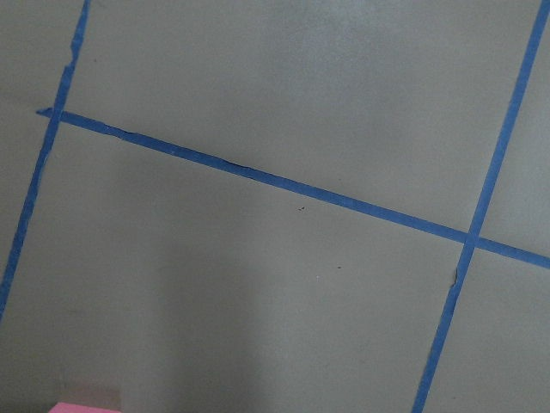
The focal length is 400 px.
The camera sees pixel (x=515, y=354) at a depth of 37.0 cm.
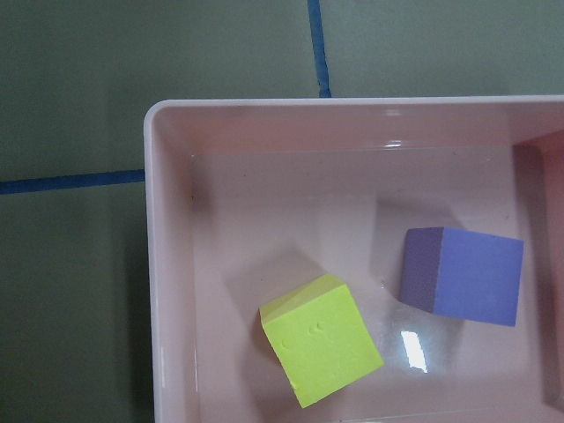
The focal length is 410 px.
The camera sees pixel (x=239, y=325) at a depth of 32.9 cm.
